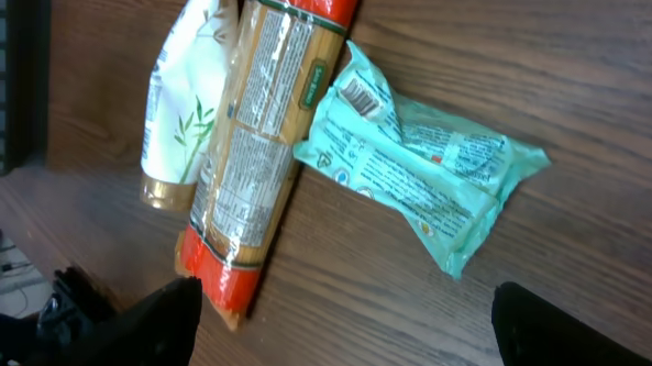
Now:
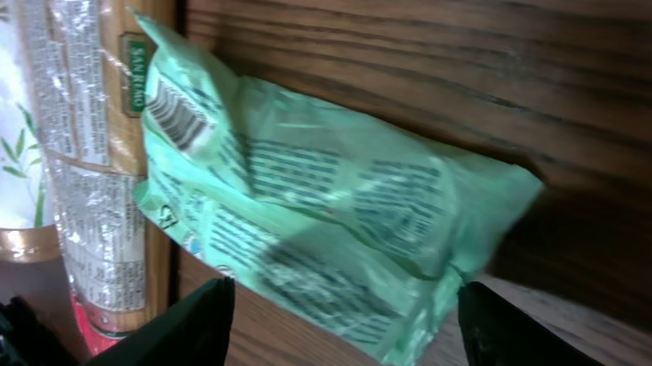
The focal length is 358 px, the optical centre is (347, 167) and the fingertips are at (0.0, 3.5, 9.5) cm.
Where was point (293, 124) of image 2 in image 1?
[423, 115]
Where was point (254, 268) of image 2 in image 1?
[385, 189]
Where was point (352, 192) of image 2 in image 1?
[459, 146]
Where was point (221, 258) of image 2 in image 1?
[364, 182]
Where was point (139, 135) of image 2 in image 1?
[302, 119]
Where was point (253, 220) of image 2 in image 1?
[393, 159]
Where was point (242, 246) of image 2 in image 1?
[383, 174]
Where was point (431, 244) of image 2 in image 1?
[496, 177]
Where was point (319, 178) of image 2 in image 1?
[441, 138]
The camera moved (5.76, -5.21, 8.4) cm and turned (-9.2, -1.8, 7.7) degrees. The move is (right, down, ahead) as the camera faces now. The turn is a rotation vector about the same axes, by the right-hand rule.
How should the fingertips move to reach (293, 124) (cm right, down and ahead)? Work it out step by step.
In image 1: (423, 115)
Lens distortion: small
Corrected for the turn = (423, 115) rotated by (9.2, 1.8, -7.7) degrees = (426, 43)
Disparity in x = 426 − 293 = 133 px
Pixels from centre = 426 − 347 = 79 px
Depth = (focal length × move right − pixels from centre × move ahead) / disparity = (358 × 5.76 − 79 × 8.4) / 133 = (2062.08 − 663.6) / 133 = 1398.48 / 133 = 10.5 cm
Right of the camera = (x − centre x) × depth / focal length = (293 − 347) × 10.5 / 358 = -1.6 cm
Down from the camera = (y − centre y) × depth / focal length = (124 − 167) × 10.5 / 358 = -1.3 cm
From the fingertips = (right, down, depth) − fingertips = (-1.6, -1.3, 10.5) − (0.0, 3.5, 9.5) = (-1.6, -4.8, 1.0) cm
Would closing now pinch that exact spot? no
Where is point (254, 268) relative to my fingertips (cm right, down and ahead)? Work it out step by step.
In image 1: (385, 189)
Lens distortion: small
Corrected for the turn = (385, 189) rotated by (9.2, 1.8, -7.7) degrees = (395, 125)
Disparity in y = 125 − 268 = -143 px
Pixels from centre = 125 − 167 = -42 px
Depth = (focal length × move down − pixels from centre × move ahead) / disparity = (358 × (-5.21) − (-42) × 8.4) / (-143) = (-1865.18 − (-352.8)) / (-143) = -1512.38 / (-143) = 10.6 cm
Right of the camera = (x − centre x) × depth / focal length = (254 − 347) × 10.6 / 358 = -2.8 cm
Down from the camera = (y − centre y) × depth / focal length = (268 − 167) × 10.6 / 358 = 3.0 cm
From the fingertips = (right, down, depth) − fingertips = (-2.8, 3.0, 10.6) − (0.0, 3.5, 9.5) = (-2.8, -0.5, 1.1) cm
Would closing now pinch that exact spot? maybe
